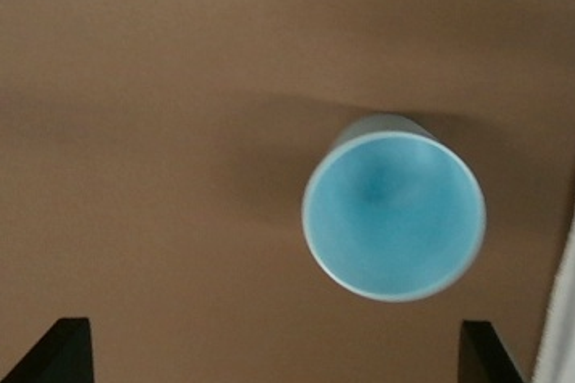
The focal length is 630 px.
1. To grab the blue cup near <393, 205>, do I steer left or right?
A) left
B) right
B
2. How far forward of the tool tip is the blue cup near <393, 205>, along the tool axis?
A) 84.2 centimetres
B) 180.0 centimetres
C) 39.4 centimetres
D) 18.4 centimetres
D
